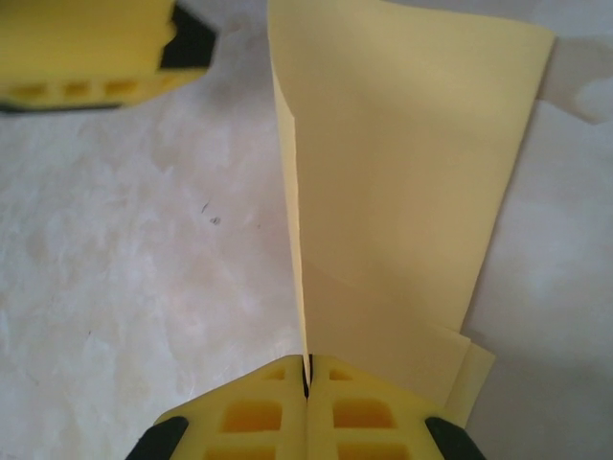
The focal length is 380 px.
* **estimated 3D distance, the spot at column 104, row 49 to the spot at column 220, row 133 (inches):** 3
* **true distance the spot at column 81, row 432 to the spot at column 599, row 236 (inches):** 8
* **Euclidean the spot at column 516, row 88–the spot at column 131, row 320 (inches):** 7
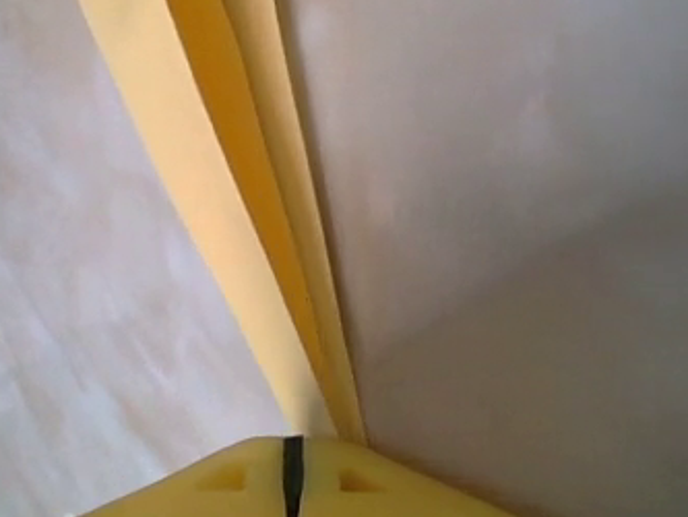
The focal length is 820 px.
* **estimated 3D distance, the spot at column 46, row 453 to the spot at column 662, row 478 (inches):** 6
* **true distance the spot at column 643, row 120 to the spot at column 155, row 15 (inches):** 2
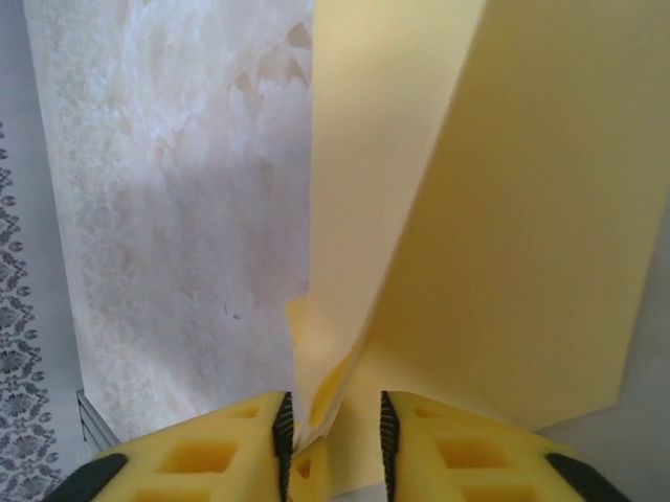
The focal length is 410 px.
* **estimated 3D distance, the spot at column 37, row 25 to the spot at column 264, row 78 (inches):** 17
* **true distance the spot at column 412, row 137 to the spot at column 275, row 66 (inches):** 3
